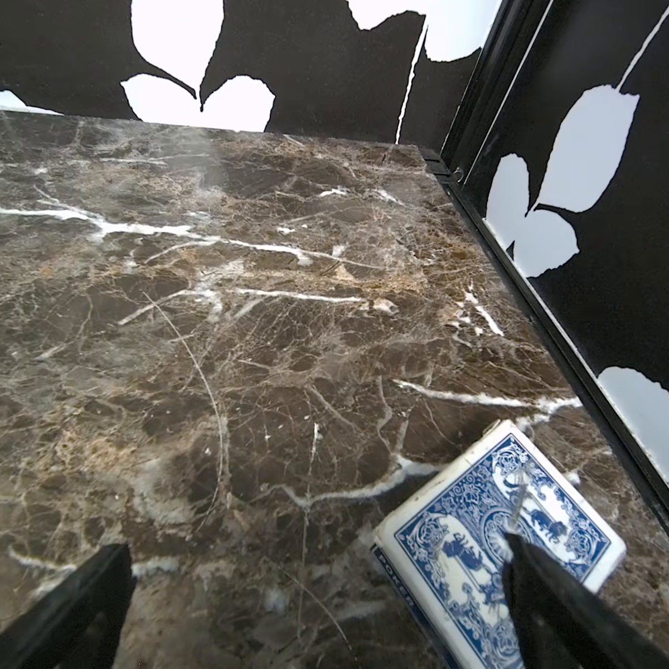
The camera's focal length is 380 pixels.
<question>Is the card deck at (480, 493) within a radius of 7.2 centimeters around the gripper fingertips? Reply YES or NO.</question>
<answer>NO.</answer>
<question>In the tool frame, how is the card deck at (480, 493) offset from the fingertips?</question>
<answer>7.1 centimeters right, 4.0 centimeters down, 5.8 centimeters forward.</answer>
